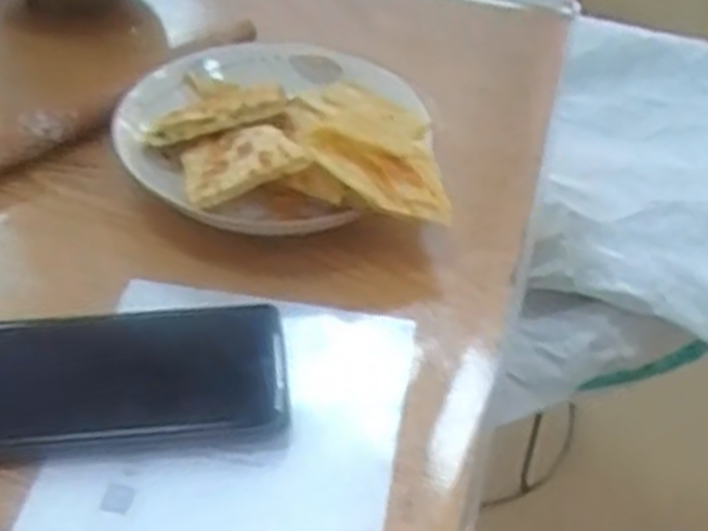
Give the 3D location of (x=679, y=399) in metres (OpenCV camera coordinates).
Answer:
(0.456, 0.189, 1.372)

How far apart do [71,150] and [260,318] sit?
16.8cm

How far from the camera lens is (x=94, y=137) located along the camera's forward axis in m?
0.558

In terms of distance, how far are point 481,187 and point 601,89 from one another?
0.559m

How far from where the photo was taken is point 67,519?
15.71 inches

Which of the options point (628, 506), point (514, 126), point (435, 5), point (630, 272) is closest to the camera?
point (514, 126)

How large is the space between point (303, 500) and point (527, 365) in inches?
17.52

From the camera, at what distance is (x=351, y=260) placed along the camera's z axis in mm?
521

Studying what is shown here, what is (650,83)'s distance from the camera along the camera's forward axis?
107.2cm

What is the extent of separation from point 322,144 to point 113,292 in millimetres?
131

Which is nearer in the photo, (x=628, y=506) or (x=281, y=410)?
(x=281, y=410)

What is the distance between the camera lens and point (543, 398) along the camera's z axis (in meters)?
0.831

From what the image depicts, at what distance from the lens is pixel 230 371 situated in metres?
0.441

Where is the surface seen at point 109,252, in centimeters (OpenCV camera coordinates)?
(-12.9, -0.7, 51.7)

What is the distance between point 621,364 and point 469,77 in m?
0.336

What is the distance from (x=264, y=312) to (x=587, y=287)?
1.430 feet

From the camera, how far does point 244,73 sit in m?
0.620

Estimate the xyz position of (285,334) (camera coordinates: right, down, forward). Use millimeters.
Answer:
(-32, 32, 462)

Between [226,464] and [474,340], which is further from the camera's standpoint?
[474,340]

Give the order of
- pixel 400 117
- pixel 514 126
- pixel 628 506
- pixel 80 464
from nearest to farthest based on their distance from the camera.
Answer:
pixel 80 464 < pixel 400 117 < pixel 514 126 < pixel 628 506

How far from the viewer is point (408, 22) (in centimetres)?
65.2

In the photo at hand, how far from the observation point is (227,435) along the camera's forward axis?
425mm

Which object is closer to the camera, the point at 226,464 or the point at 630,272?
the point at 226,464
